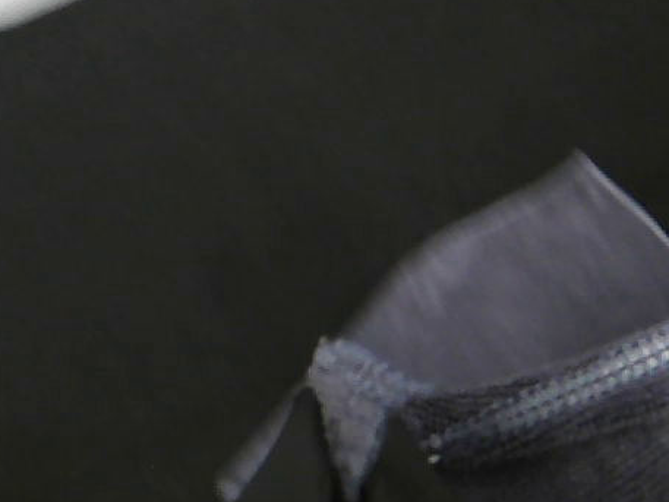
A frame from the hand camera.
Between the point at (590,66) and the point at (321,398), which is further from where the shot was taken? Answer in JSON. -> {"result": "point at (590,66)"}
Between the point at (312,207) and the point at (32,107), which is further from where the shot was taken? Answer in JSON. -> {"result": "point at (32,107)"}
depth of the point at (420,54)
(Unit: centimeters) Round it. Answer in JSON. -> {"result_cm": 52}
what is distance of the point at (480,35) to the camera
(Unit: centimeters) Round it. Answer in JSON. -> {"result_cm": 51}
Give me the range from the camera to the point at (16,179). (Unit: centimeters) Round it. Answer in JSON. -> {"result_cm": 52}
